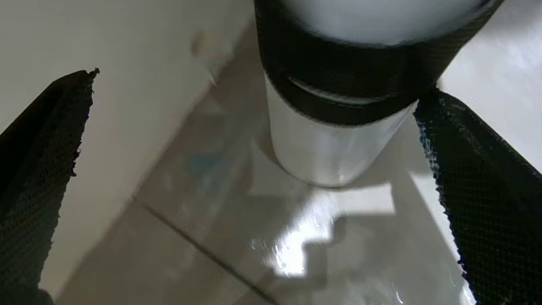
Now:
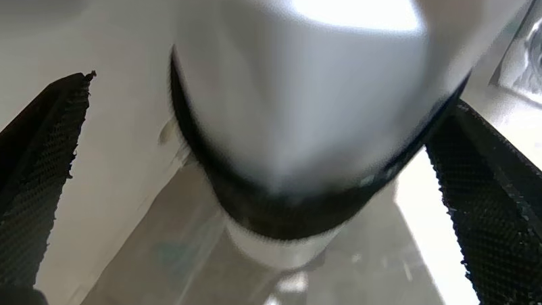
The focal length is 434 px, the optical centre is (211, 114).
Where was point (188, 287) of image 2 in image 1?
[224, 196]
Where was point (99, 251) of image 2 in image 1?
[136, 164]
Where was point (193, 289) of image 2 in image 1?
[229, 197]
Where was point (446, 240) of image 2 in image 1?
hidden
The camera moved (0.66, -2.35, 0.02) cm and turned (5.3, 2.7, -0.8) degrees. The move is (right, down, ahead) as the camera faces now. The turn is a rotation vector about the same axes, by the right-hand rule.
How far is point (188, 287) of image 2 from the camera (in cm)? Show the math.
Same point in image 1: (224, 196)
Lens distortion: small
With the camera's turn undone = (224, 196) rotated by (-5.3, -2.7, 0.8) degrees = (202, 238)
Parallax in y = 238 - 287 = -49 px
Pixels from centre = 238 - 114 = 124 px
Depth = (focal length · move down - pixels from centre · move ahead) / parallax = (434 · (-2.35) - 124 · 0.02) / (-49) = (-1019.9 - 2.48) / (-49) = -1022.38 / (-49) = 20.9 cm
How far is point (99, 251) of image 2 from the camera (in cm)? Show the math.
Same point in image 1: (136, 164)
Lens distortion: small
With the camera's turn undone = (136, 164) rotated by (-5.3, -2.7, 0.8) degrees = (112, 205)
Parallax in y = 205 - 251 = -46 px
Pixels from centre = 205 - 114 = 91 px
Depth = (focal length · move down - pixels from centre · move ahead) / parallax = (434 · (-2.35) - 91 · 0.02) / (-46) = (-1019.9 - 1.82) / (-46) = -1021.72 / (-46) = 22.2 cm
